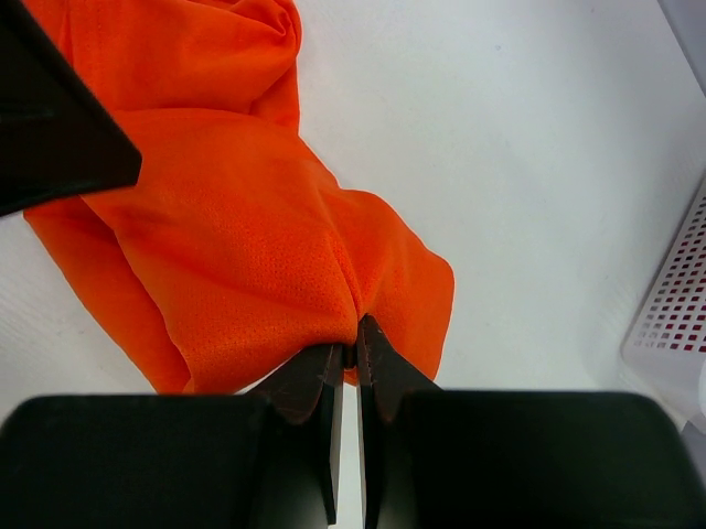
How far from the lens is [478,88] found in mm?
375

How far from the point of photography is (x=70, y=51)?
0.245 metres

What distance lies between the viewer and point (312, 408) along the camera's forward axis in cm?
7.0

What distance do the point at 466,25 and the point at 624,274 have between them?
303 mm

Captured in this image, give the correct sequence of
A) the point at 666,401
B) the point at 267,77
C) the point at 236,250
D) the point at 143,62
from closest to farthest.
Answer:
the point at 236,250, the point at 143,62, the point at 267,77, the point at 666,401

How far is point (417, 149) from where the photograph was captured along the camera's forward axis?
35.4 centimetres

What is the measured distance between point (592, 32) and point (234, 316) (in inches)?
18.80

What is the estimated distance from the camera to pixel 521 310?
1.320ft

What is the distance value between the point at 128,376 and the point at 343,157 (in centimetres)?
21.2

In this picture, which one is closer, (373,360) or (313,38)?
(373,360)

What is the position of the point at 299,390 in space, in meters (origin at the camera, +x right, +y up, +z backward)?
(-0.009, -0.024, -0.081)

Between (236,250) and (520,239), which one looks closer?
(236,250)

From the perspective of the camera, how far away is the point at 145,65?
0.815 feet

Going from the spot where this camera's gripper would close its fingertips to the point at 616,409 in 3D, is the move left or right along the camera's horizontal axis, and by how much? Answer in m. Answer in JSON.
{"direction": "right", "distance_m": 0.020}

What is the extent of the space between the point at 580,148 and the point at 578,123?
0.024 metres

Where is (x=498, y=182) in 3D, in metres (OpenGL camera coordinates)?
(0.133, 0.072, -0.387)

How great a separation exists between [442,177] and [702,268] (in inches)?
11.17

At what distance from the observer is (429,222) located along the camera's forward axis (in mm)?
360

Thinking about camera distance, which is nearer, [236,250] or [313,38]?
[236,250]

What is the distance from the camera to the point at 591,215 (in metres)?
0.434

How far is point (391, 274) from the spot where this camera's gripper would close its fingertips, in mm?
22

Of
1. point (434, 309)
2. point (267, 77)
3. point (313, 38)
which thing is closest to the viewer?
point (434, 309)

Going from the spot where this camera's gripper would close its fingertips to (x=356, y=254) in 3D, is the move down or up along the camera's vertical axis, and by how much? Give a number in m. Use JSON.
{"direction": "up", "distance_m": 0.024}

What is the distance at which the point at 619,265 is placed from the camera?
1.486ft

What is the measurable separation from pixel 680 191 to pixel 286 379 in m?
0.569

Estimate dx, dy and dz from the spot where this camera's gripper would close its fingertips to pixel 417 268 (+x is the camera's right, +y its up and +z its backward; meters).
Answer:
(0.027, 0.019, -0.022)

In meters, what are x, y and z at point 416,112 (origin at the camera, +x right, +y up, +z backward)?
(0.055, 0.122, -0.352)
